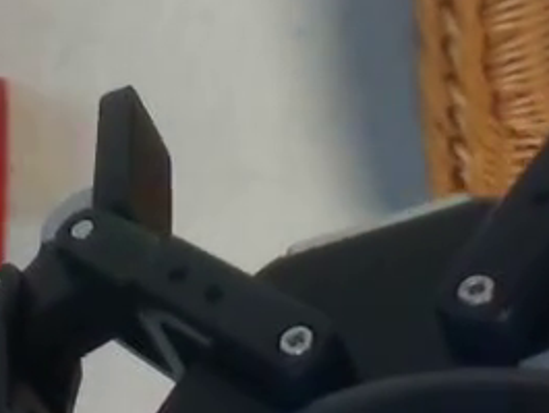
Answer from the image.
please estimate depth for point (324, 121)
47.1cm or so.
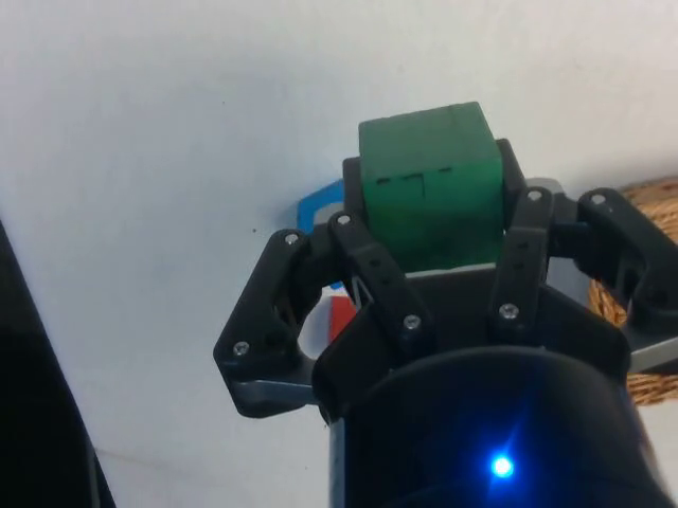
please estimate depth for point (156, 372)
55.5cm or so.
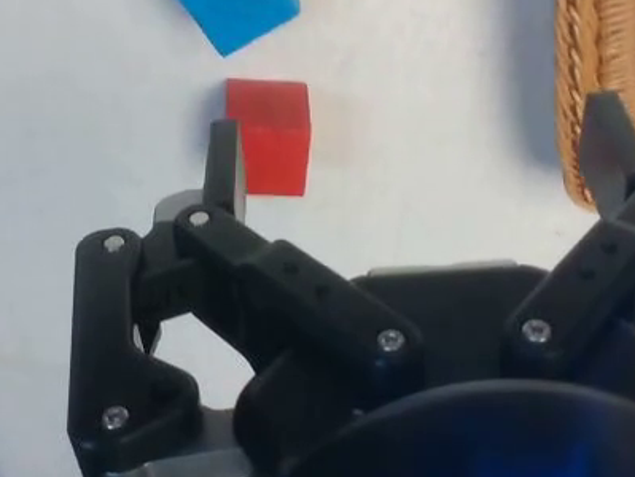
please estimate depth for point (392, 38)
56.5cm or so.
